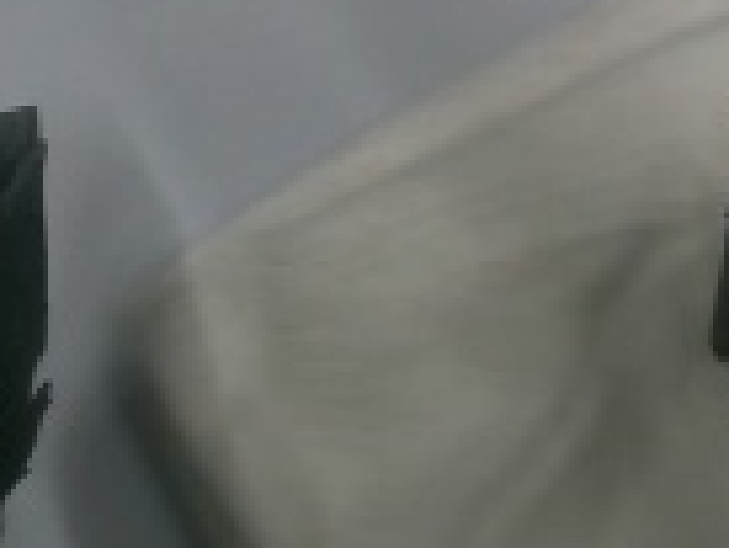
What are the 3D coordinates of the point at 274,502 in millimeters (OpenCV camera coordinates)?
(-9, 21, 109)

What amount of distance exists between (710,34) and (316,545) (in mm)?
67

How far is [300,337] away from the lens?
115 mm

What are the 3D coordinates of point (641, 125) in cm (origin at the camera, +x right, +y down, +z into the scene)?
(2.8, -1.6, 12.2)

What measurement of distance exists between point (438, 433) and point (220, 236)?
3.0cm

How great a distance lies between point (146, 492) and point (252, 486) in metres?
0.01

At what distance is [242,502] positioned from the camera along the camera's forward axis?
0.11m

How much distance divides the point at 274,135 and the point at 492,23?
27 mm

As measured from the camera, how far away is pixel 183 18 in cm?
12.9

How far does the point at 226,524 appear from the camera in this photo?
0.11m

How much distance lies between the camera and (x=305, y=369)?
114mm

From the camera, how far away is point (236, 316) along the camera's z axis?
0.12m

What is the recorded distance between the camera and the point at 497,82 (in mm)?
124

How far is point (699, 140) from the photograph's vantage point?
0.12m

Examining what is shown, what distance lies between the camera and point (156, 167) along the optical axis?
0.402 feet

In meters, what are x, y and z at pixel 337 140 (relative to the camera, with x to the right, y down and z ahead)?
(-0.003, -0.014, 0.123)
